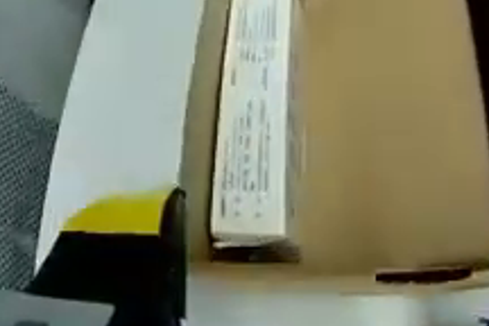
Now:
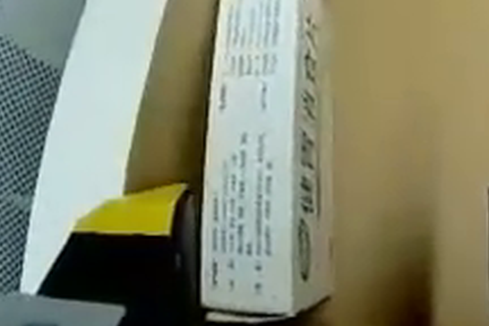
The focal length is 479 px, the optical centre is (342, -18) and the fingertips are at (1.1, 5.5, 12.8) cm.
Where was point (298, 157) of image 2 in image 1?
[289, 124]
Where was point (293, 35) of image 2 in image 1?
[286, 36]
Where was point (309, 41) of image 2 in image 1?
[295, 43]
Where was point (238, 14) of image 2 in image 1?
[245, 16]
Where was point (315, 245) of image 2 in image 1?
[306, 192]
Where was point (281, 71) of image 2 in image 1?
[278, 61]
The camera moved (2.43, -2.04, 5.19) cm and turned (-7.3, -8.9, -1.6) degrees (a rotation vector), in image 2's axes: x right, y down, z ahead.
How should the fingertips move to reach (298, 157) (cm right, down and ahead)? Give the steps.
Match in image 1: (289, 124)
Lens distortion: small
With the camera's turn undone = (289, 124) rotated by (7.3, 8.9, 1.6) degrees = (361, 59)
Parallax in y = 59 - 157 = -98 px
Pixels from centre = 59 - (-18) = 77 px
Depth = (focal length * move down - pixels from centre * move ahead) / parallax = (479 * (-2.04) - 77 * 5.19) / (-98) = (-977.16 - 399.63) / (-98) = -1376.79 / (-98) = 14.0 cm
Right of the camera: about -1.4 cm
Down from the camera: about 5.4 cm
Offset = (right, down, depth) - fingertips = (-1.4, 5.4, 14.0) - (1.1, 5.5, 12.8) = (-2.5, -0.1, 1.2) cm
Is that point where the fingertips would close? maybe
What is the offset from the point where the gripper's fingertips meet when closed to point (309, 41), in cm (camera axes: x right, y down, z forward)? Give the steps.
Match in image 1: (295, 43)
Lens distortion: small
With the camera's turn undone = (295, 43) rotated by (7.3, 8.9, 1.6) degrees = (369, -19)
Parallax in x = 369 - 309 = 60 px
Pixels from centre = 369 - 342 = 27 px
Depth = (focal length * move right - pixels from centre * move ahead) / parallax = (479 * 2.43 - 27 * 5.19) / 60 = (1163.97 - 140.13) / 60 = 1023.84 / 60 = 17.1 cm
Right of the camera = (x - centre x) * depth / focal length = (309 - 342) * 17.1 / 479 = -1.2 cm
Down from the camera = (y - centre y) * depth / focal length = (41 - (-18)) * 17.1 / 479 = 2.1 cm
Offset = (right, down, depth) - fingertips = (-1.2, 2.1, 17.1) - (1.1, 5.5, 12.8) = (-2.3, -3.4, 4.3) cm
Is that point where the fingertips would close? no
